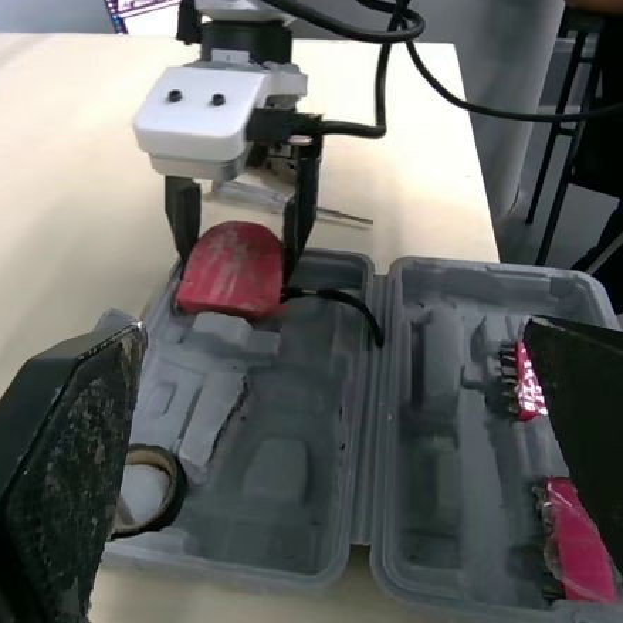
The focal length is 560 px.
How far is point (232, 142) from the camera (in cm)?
22.7
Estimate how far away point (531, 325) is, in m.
0.102
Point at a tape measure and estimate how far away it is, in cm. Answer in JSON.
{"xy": [230, 266], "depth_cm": 31.8}
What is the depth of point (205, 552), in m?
0.212
